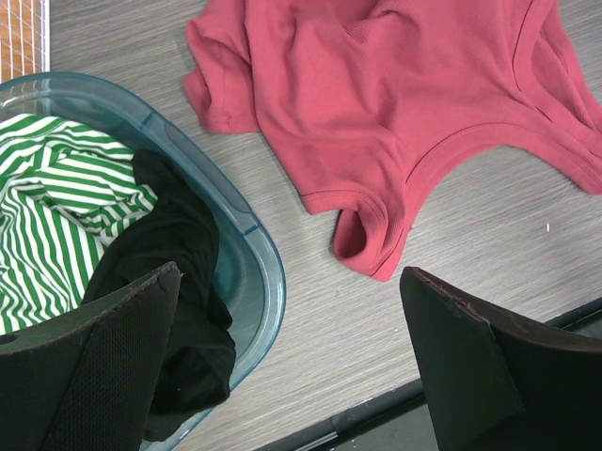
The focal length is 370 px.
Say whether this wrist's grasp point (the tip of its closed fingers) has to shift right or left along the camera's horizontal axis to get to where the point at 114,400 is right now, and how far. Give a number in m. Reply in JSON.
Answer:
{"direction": "left", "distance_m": 0.044}

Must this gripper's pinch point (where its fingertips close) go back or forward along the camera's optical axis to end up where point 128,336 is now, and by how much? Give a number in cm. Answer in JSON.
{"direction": "back", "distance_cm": 4.8}

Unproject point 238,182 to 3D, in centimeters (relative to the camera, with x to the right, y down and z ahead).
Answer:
(-5.7, -4.0, 33.4)

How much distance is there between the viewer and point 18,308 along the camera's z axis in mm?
291

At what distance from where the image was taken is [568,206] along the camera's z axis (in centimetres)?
38.5

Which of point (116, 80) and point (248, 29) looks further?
point (116, 80)

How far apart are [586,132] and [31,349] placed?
1.512 ft

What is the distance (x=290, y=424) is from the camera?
35.8 cm

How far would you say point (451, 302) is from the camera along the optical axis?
102 millimetres

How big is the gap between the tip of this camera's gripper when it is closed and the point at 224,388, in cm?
13.4

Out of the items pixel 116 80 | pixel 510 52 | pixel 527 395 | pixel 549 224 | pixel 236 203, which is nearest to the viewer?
pixel 527 395

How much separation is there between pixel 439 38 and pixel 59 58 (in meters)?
0.322

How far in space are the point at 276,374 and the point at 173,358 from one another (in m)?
0.133

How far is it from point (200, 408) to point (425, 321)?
0.181 m

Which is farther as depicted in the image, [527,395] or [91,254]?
[91,254]

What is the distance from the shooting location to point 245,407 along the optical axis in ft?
1.149

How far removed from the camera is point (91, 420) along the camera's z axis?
0.271ft

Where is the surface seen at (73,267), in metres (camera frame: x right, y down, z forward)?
(-0.170, 0.030, 0.272)

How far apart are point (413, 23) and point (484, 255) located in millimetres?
230

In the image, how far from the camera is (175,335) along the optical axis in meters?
0.232

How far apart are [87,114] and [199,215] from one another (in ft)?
0.343

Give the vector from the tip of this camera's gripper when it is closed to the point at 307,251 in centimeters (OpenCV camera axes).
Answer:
(0.8, 0.4, 19.8)

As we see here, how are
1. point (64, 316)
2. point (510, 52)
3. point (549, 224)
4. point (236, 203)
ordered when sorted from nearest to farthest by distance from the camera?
point (64, 316), point (236, 203), point (510, 52), point (549, 224)

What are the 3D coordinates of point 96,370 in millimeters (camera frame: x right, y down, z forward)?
(-48, 33, 85)

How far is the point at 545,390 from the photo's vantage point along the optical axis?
65 millimetres

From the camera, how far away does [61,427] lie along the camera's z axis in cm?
7.3

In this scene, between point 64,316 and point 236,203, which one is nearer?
point 64,316
